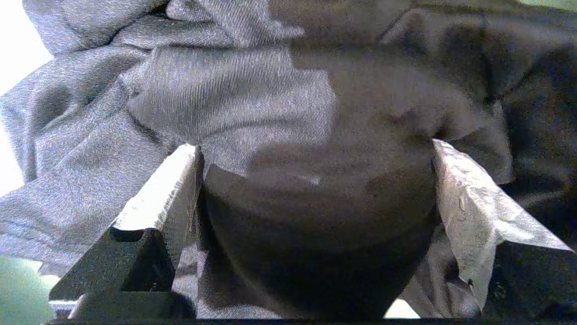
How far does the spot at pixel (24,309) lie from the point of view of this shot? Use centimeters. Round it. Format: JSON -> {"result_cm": 22}
